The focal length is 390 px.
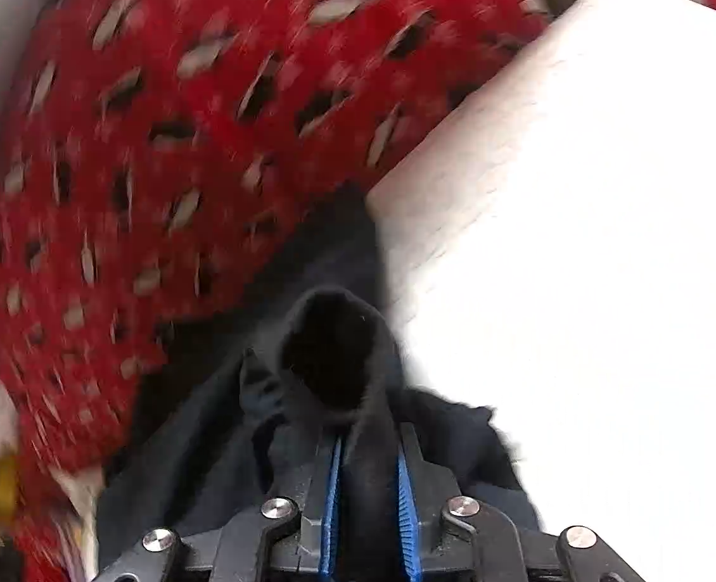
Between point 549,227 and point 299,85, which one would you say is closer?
point 549,227

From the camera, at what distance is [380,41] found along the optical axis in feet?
0.696

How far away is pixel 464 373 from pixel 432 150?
154mm

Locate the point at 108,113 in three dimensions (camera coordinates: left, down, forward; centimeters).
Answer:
(15.9, -11.9, 19.5)

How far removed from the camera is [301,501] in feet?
0.253

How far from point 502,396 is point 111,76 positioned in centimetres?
27.3

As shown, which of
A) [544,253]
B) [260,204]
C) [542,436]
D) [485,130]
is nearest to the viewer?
[542,436]

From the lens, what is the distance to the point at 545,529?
9.5cm

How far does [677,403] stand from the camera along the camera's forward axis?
8.2 centimetres

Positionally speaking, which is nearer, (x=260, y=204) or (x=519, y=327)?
(x=519, y=327)

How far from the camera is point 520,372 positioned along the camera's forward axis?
12.8 cm

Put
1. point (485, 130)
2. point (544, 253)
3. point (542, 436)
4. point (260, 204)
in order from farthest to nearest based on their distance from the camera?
point (260, 204), point (485, 130), point (544, 253), point (542, 436)

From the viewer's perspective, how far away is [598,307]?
0.115 m

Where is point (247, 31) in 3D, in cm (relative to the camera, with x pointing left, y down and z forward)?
(6.5, -15.5, 18.8)

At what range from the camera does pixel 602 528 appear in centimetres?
8.3

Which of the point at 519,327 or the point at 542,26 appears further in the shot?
the point at 542,26

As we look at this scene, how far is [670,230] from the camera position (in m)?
0.103

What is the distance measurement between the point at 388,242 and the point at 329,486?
0.161 meters

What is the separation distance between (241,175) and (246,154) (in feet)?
0.053

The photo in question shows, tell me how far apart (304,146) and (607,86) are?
194mm

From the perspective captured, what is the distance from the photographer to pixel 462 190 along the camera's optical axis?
0.648 feet

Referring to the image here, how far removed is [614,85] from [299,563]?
8.89 inches

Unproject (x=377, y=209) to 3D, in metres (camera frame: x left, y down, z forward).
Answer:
(-0.013, -0.053, 0.251)
